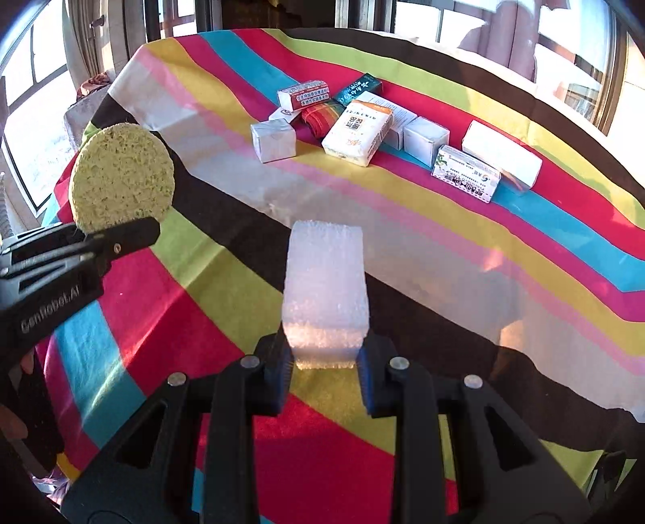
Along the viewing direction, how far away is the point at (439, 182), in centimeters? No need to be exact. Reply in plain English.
Around 25 cm.
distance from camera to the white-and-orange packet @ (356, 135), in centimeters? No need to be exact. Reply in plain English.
25 cm, roughly.
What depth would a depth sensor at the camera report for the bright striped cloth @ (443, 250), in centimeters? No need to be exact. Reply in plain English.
I'd say 19 cm.
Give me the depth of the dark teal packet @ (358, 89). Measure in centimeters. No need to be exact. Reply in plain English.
Around 30 cm.
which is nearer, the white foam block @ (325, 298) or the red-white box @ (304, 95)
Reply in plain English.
The white foam block, by the look of it.
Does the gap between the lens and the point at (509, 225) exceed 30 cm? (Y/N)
N
